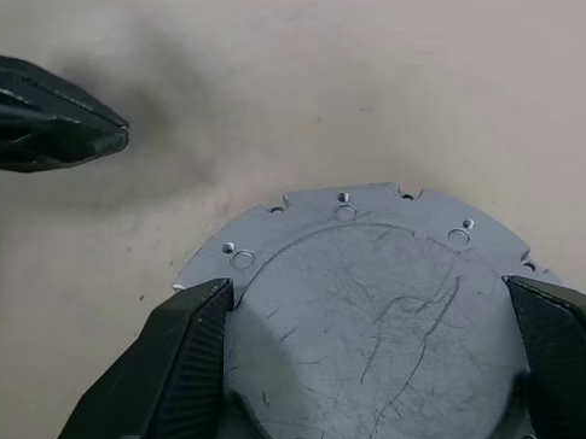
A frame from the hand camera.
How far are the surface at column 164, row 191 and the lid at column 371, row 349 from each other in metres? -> 0.104m
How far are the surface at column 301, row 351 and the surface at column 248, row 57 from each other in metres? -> 0.149m
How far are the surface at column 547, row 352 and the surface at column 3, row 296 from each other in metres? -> 0.149m
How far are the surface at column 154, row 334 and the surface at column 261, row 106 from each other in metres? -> 0.128m
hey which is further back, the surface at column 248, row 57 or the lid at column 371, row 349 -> the surface at column 248, row 57
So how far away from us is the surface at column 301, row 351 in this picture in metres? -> 0.089m
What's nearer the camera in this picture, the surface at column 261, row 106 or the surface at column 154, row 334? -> the surface at column 154, row 334
